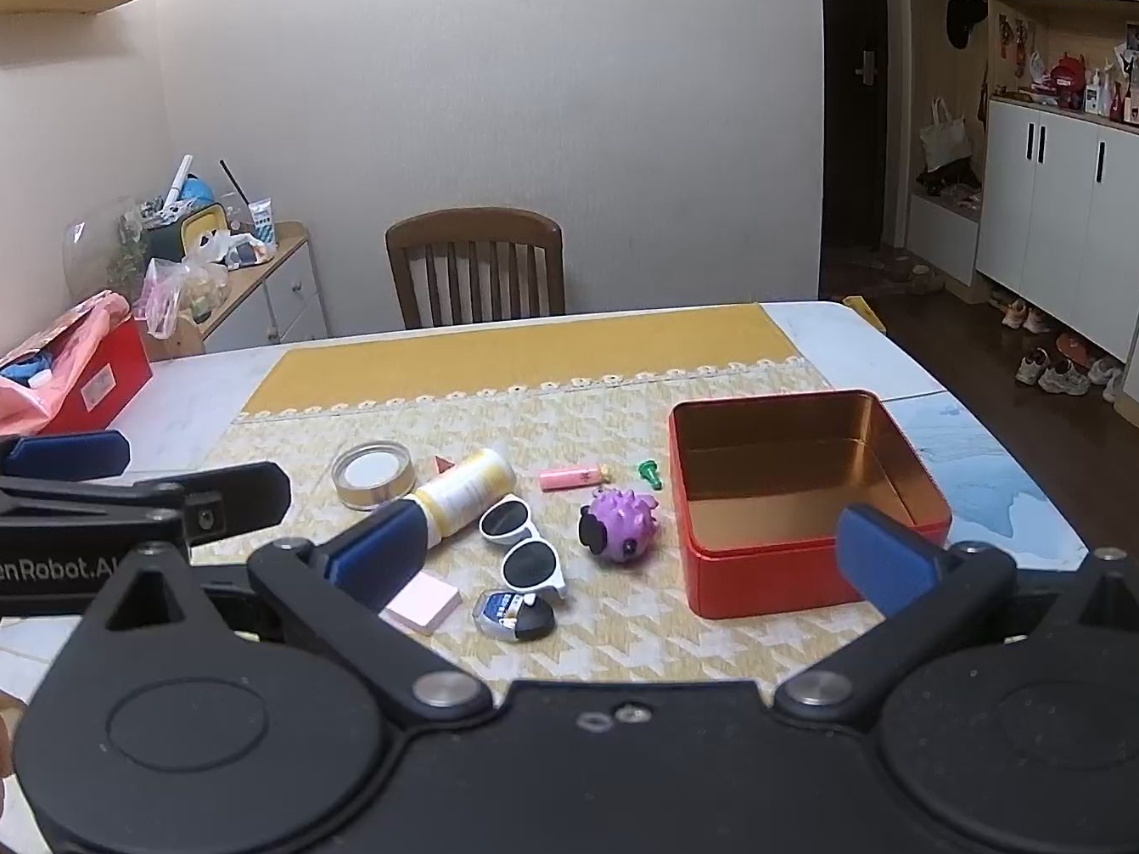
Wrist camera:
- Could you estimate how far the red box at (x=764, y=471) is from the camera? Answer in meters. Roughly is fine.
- I'd estimate 0.54 meters.
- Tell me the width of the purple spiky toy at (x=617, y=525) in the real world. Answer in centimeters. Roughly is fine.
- roughly 5 centimeters
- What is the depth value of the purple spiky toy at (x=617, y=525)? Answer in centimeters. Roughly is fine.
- I'd say 43 centimeters.
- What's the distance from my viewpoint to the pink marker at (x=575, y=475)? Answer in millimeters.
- The pink marker at (x=575, y=475) sits about 529 millimeters away.
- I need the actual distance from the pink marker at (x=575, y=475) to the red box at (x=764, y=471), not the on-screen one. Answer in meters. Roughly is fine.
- About 0.16 meters.
